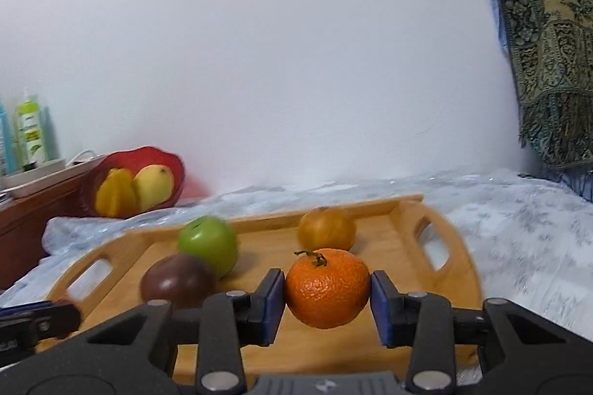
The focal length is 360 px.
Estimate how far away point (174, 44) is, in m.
0.700
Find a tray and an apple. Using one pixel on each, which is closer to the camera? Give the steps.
Tray: pixel (390, 227), depth ≈ 38.8 cm
Apple: pixel (208, 238), depth ≈ 30.5 cm
Comparison: 30.5 < 38.8
Answer: apple
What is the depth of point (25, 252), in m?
0.446
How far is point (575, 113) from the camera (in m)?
0.557
